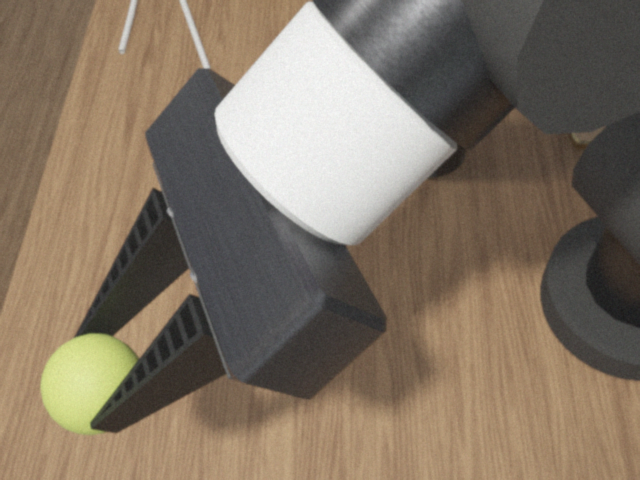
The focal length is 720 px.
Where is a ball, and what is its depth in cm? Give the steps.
Pixel: (84, 379)
Endpoints: (64, 427), (103, 335)
Size in pixels = sqrt((103 - 64)^2 + (427 - 335)^2) = 100 px
True size ≈ 3.7 cm
Distance from the camera = focal length * true size / size in pixels = 720 * 3.7 / 100 = 26.6 cm
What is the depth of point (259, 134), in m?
0.219
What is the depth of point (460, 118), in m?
0.212
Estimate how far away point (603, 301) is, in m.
0.511
